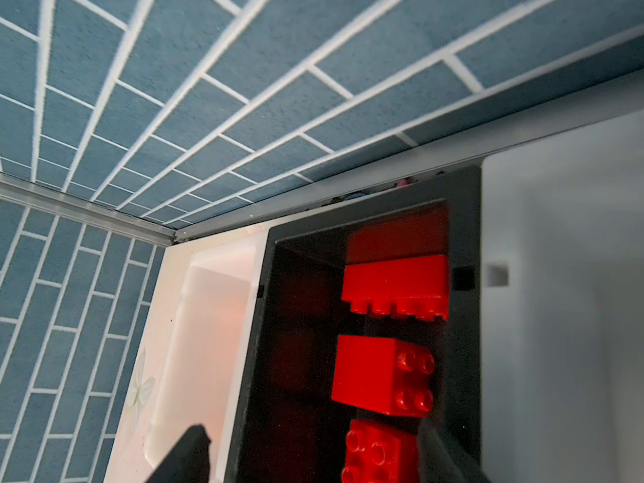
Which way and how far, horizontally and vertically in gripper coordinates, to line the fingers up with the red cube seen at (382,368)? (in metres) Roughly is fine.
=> Right 0.04 m, down 0.04 m.
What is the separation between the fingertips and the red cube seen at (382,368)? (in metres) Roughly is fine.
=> 0.09 m.
